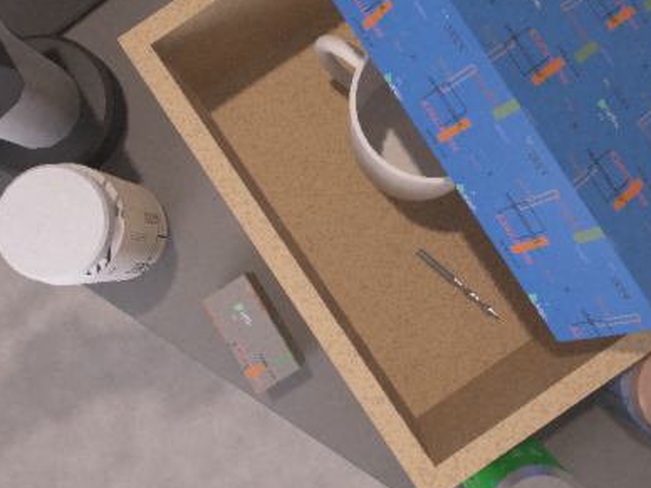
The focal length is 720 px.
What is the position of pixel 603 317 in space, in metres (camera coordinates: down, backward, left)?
(0.033, -0.332, -0.126)

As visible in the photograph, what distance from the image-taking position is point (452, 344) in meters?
0.500

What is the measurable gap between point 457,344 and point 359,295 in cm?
7.4

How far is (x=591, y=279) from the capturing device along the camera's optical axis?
12.77 inches

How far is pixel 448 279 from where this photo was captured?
495 mm

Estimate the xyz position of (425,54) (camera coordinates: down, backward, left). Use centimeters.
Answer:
(-8.5, -32.1, -4.5)

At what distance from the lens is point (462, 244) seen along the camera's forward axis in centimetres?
50.1

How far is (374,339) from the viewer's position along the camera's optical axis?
0.502 metres

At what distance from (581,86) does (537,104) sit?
0.030 metres

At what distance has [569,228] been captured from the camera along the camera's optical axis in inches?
12.49

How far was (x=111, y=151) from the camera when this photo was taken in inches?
20.00

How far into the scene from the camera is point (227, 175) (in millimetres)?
391

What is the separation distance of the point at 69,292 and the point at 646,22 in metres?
1.284
